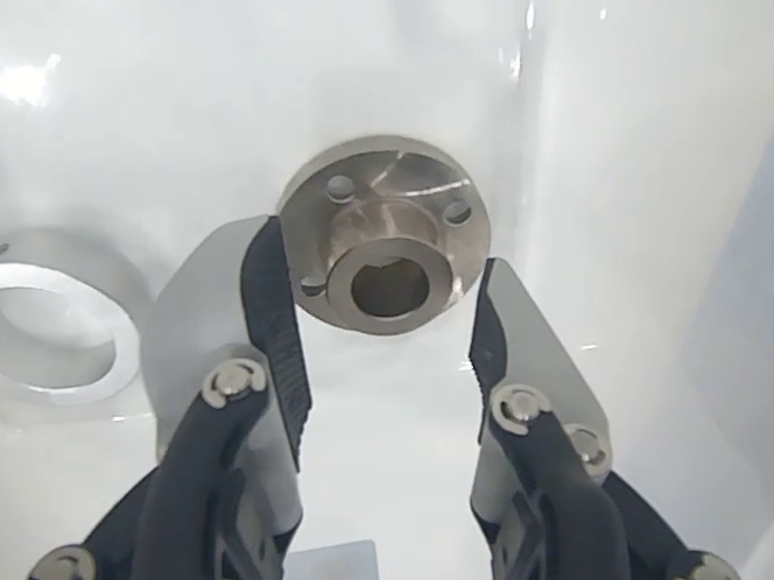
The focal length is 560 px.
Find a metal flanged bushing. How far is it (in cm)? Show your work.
Pixel: (385, 221)
Edges: (369, 138), (405, 332)
Size in pixels = sqrt((405 - 369)^2 + (332 - 138)^2) = 197 px
Physical size ≈ 5.1 cm
Depth = focal length * physical size / size in pixels = 560 * 5.1 / 197 = 14.5 cm
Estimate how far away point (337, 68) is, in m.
0.127
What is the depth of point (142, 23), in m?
0.116
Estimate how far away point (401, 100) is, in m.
0.133
